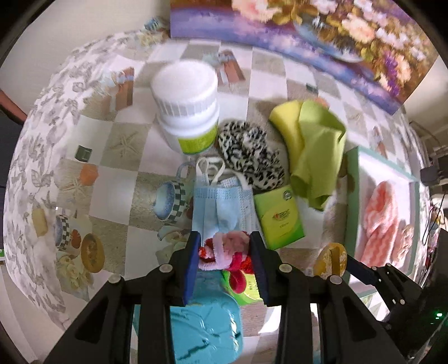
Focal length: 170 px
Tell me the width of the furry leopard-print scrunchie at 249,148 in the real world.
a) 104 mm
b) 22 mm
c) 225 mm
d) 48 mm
d
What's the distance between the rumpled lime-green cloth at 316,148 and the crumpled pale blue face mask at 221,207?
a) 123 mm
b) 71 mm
a
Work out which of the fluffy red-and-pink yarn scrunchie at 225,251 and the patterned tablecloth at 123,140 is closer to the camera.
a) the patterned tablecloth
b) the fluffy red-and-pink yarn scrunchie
b
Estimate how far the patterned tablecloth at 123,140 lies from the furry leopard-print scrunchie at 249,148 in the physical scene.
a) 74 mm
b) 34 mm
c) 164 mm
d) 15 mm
c
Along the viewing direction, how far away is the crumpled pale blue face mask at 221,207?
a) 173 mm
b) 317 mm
a
